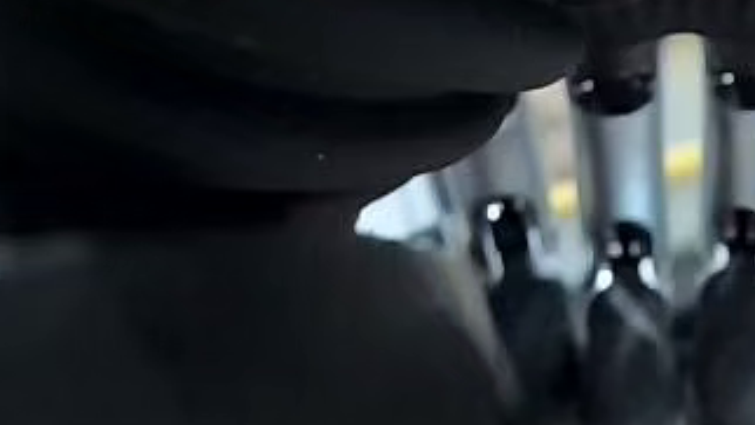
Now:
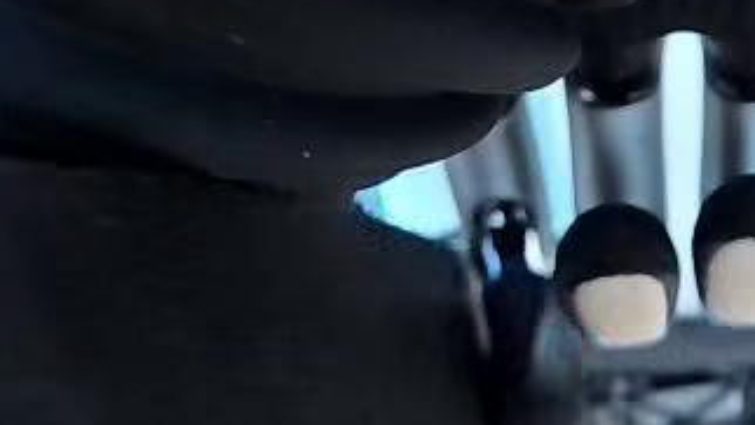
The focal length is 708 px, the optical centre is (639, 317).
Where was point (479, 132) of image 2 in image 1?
on the gripper
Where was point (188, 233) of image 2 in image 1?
on the gripper
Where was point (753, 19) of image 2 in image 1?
on the gripper
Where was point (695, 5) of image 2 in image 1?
on the gripper
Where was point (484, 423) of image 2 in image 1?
on the gripper
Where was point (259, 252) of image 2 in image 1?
on the gripper
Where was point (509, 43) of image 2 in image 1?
on the gripper
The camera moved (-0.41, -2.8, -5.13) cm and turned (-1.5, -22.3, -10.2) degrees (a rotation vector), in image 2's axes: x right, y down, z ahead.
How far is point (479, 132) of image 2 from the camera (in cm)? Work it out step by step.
Match in image 1: it moves with the camera, so can't triangulate
Estimated depth ≈ 7.7 cm
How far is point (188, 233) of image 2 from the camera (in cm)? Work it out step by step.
Match in image 1: it moves with the camera, so can't triangulate
Estimated depth ≈ 6.2 cm
